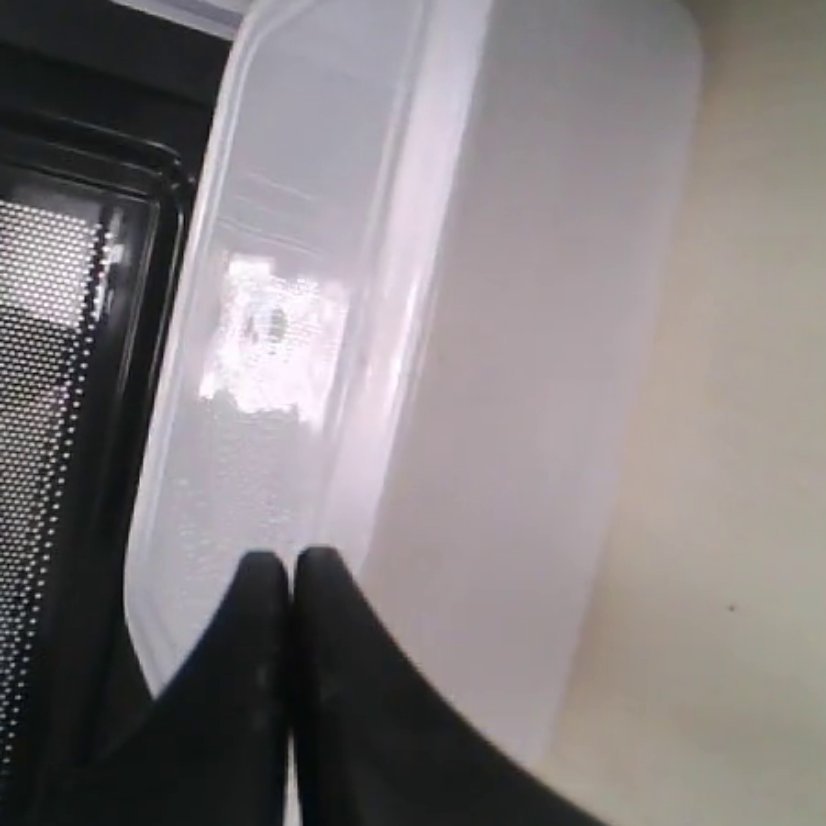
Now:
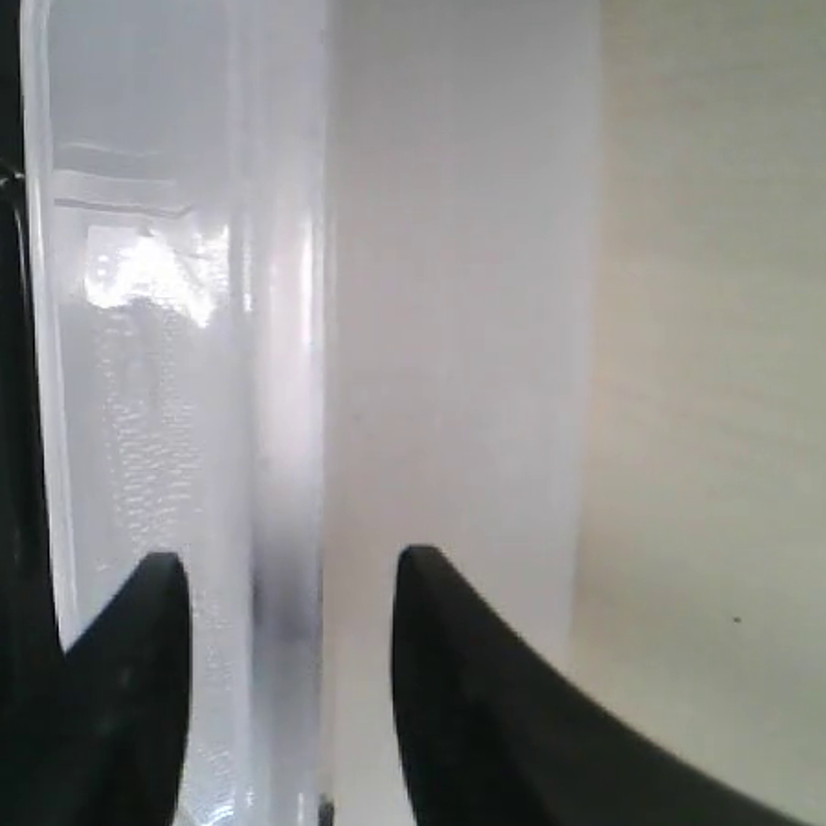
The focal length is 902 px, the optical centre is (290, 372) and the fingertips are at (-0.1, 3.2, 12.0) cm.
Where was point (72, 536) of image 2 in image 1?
[157, 496]
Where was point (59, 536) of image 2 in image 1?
[144, 498]
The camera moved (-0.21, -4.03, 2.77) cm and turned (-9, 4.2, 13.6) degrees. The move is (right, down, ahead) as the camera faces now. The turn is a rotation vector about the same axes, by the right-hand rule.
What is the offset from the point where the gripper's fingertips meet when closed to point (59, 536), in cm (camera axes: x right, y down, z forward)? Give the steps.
Same point in image 1: (144, 498)
Lens distortion: small
With the camera's turn undone = (144, 498) rotated by (9, -4.2, -13.6) degrees = (95, 396)
Disparity in y = 396 − 536 = -140 px
Pixels from centre = 396 − 372 = 24 px
Depth = (focal length × move down − pixels from centre × move ahead) / disparity = (902 × (-4.03) − 24 × 2.77) / (-140) = (-3635.06 − 66.48) / (-140) = -3701.54 / (-140) = 26.4 cm
Right of the camera = (x − centre x) × depth / focal length = (59 − 290) × 26.4 / 902 = -6.8 cm
Down from the camera = (y − centre y) × depth / focal length = (536 − 372) × 26.4 / 902 = 4.8 cm
Offset = (right, down, depth) − fingertips = (-6.8, 4.8, 26.4) − (-0.1, 3.2, 12.0) = (-6.7, 1.6, 14.4) cm
Would the fingertips close on that exact spot? no
